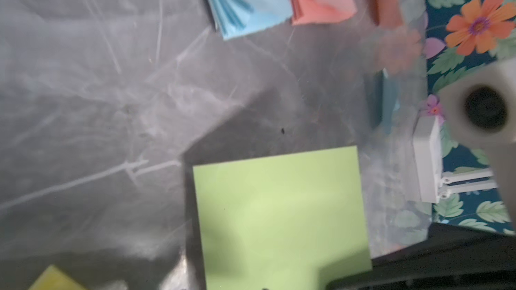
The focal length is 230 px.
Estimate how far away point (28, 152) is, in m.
0.07
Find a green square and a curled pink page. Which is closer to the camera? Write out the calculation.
Green square: at (284, 231), depth ≈ 9.8 cm
Curled pink page: at (324, 4), depth ≈ 16.4 cm
Comparison: 9.8 < 16.4
Answer: green square
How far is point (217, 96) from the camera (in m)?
0.12
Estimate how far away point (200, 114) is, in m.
0.11
